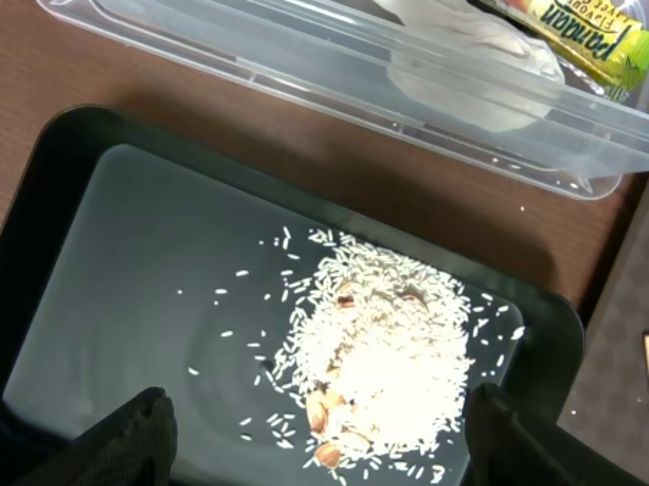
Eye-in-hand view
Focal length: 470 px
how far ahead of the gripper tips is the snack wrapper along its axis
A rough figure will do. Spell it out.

One hundred ninety-five millimetres.

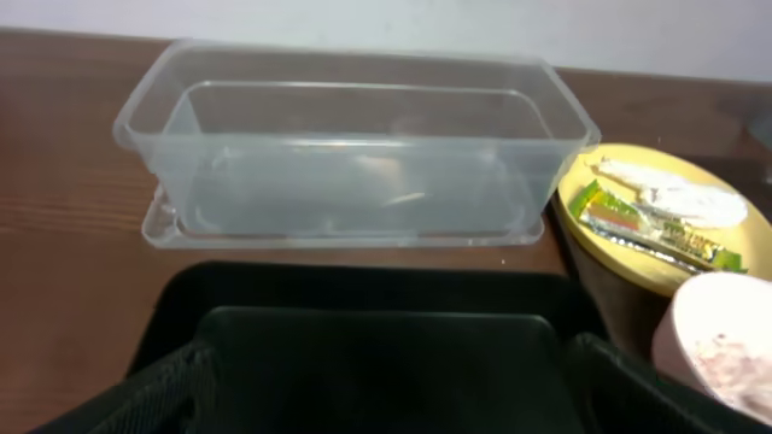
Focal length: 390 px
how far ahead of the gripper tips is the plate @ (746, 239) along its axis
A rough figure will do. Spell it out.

Two hundred twenty-eight millimetres.

